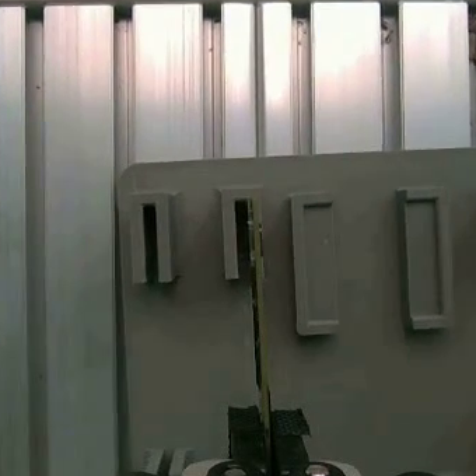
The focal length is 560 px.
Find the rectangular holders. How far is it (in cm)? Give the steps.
Location: (422, 256)
Opposite edges: (421, 189), (431, 329)
Size in the image = sqrt((431 - 421)**2 + (329 - 189)**2) = 140 px
True size ~ 5.7 cm
Depth = focal length * true size / size in the image = 560 * 5.7 / 140 = 22.8 cm
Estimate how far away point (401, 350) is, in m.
0.24
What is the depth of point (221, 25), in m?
0.25
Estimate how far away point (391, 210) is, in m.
0.24
